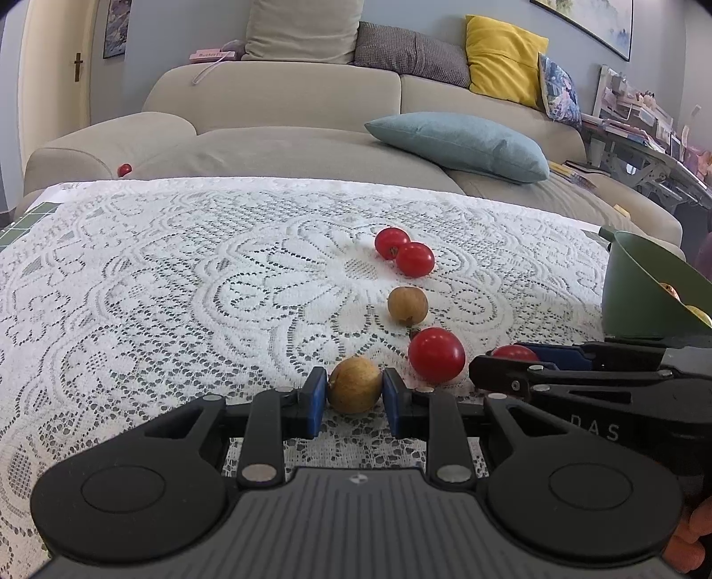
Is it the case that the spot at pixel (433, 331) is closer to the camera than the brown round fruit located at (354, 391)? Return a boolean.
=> false
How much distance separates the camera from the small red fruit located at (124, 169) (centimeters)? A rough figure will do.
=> 55
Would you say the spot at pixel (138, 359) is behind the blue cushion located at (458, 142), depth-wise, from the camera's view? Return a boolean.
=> false
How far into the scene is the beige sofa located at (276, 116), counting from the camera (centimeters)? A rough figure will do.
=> 103
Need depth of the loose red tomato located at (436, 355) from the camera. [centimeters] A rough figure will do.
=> 17
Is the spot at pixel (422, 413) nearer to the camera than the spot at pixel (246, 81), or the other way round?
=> spot at pixel (422, 413)
